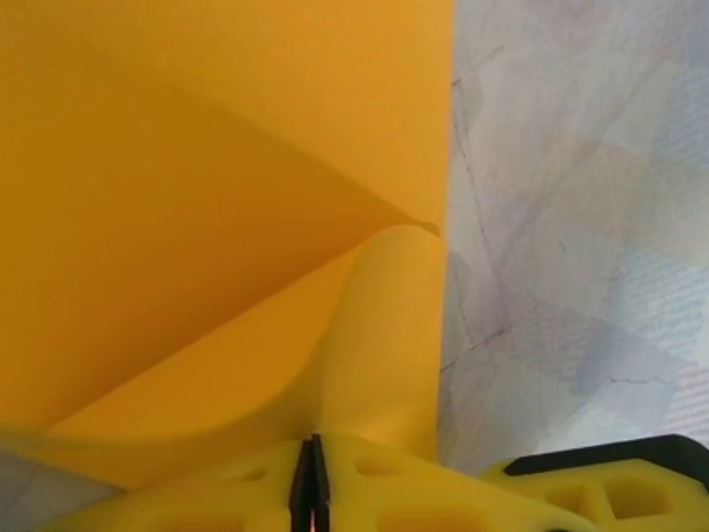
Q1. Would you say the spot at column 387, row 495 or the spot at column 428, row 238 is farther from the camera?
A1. spot at column 428, row 238

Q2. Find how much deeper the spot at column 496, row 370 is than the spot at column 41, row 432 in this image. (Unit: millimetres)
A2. 75

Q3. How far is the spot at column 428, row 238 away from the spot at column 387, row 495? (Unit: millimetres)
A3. 39

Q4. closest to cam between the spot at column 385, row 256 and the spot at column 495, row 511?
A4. spot at column 495, row 511

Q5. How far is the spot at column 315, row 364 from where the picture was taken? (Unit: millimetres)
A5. 88

